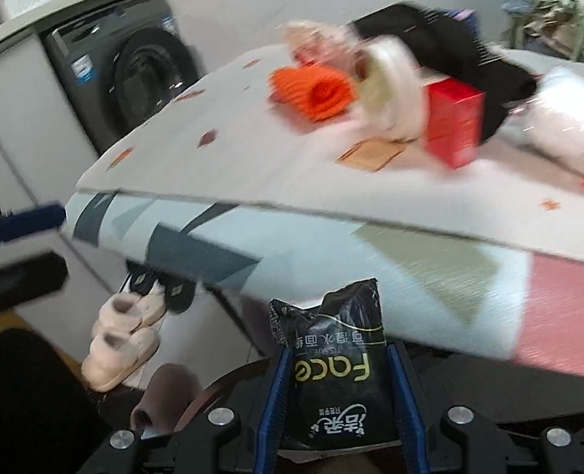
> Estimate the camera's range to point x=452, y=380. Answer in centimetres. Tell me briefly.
The scene depth at point x=452, y=380 is 55.6 cm.
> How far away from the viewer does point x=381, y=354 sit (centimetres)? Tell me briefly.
The photo places point x=381, y=354 at a depth of 10.6 cm.
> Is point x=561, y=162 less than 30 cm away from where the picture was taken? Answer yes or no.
Yes.
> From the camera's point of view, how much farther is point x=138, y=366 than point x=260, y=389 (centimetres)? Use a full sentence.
From the camera, point x=138, y=366 is more distant than point x=260, y=389 by 68.1 cm.
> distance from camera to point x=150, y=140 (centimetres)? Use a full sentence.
The distance from the camera to point x=150, y=140 comes out to 43.9 cm.
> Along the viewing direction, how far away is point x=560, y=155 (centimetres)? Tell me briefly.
By my estimate, point x=560, y=155 is 17.2 cm from the camera.
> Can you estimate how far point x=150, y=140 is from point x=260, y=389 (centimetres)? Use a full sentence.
The segment joining point x=260, y=389 and point x=150, y=140 has a length of 44.1 cm.
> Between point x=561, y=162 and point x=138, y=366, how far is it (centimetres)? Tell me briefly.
The distance separating point x=138, y=366 and point x=561, y=162 is roughly 93.3 cm.
